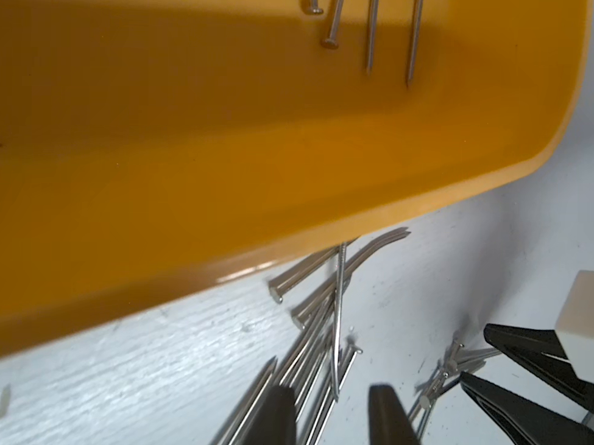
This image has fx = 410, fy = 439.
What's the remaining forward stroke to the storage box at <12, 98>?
approx. 3.3 cm

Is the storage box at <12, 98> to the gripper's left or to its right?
left

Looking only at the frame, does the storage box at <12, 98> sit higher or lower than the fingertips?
higher

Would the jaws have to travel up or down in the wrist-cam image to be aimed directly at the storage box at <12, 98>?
up

